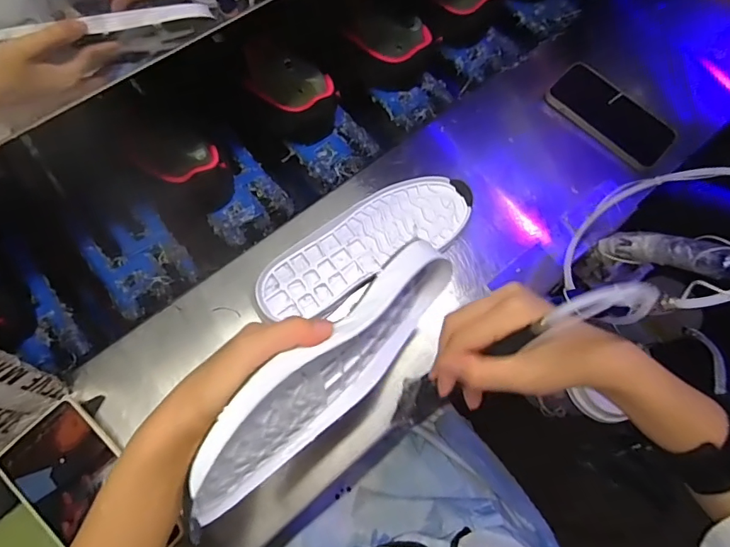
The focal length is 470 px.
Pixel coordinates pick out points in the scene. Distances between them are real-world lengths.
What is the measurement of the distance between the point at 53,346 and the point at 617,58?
83.2 centimetres

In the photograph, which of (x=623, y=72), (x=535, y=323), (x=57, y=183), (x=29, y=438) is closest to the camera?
(x=535, y=323)

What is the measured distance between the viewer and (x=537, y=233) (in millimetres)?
563

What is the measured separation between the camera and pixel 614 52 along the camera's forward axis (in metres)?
0.695

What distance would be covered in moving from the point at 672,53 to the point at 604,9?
0.171m

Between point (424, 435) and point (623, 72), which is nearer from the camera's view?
point (424, 435)

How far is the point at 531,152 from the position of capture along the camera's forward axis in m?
0.605

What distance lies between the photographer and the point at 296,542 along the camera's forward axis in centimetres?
54.6

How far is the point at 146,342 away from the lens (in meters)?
0.473

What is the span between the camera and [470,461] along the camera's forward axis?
0.565 meters

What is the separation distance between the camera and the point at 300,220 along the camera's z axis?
530 millimetres

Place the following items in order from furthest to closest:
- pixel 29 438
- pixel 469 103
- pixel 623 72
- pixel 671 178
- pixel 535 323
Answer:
pixel 623 72
pixel 469 103
pixel 671 178
pixel 29 438
pixel 535 323

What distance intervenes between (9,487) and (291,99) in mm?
472

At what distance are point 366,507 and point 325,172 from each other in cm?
40.8

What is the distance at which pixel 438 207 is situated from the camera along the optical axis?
54.9 cm

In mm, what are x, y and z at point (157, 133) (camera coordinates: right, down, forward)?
(-257, -174, 554)

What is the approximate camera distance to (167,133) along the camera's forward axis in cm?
57.1

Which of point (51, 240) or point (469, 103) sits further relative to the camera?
point (51, 240)

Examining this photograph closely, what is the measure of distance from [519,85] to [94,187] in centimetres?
55.9

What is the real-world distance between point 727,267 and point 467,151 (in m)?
0.290

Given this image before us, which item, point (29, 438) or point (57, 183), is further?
point (57, 183)

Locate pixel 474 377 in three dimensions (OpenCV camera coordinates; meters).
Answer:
(0.072, 0.068, 0.318)

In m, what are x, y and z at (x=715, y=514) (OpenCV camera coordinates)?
(0.252, 0.173, 0.365)
